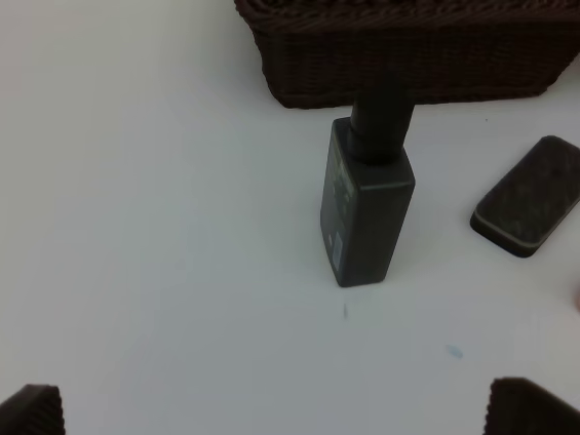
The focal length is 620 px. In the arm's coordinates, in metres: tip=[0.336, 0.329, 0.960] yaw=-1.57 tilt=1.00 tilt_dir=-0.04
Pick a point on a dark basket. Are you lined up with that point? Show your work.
Dark basket: pixel (406, 52)
Going straight down, the gripper lands: below the picture
Error right in the picture: about 0.120 m
Error up in the picture: about 0.337 m
Picture right, in the arm's axes = (cos(yaw), sin(yaw)) = (cos(-1.57), sin(-1.57)) = (0.001, -1.000)
Picture up, in the arm's axes = (-sin(yaw), cos(yaw)) = (1.000, 0.001)
Move = error right * picture right + error up * picture up = 0.120 * (0.001, -1.000) + 0.337 * (1.000, 0.001) = (0.337, -0.120) m
New position = tip + move = (0.336, 0.329) + (0.337, -0.120) = (0.673, 0.209) m
Distance to move = sqrt(0.337^2 + (-0.120)^2) = 0.358 m
Lined up (within 0.02 m)? 0.358 >= 0.02, so no
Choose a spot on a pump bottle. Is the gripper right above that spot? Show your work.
Pump bottle: pixel (366, 210)
Going straight down, the gripper lands: below the picture
Error right in the picture: about 0.069 m
Error up in the picture: about 0.170 m
Picture right, in the arm's axes = (cos(yaw), sin(yaw)) = (cos(-1.57), sin(-1.57)) = (0.001, -1.000)
Picture up, in the arm's axes = (-sin(yaw), cos(yaw)) = (1.000, 0.001)
Move = error right * picture right + error up * picture up = 0.069 * (0.001, -1.000) + 0.170 * (1.000, 0.001) = (0.170, -0.069) m
New position = tip + move = (0.336, 0.329) + (0.170, -0.069) = (0.506, 0.260) m
Distance to move = sqrt(0.170^2 + (-0.069)^2) = 0.183 m
Lined up (within 0.02 m)? 0.183 >= 0.02, so no
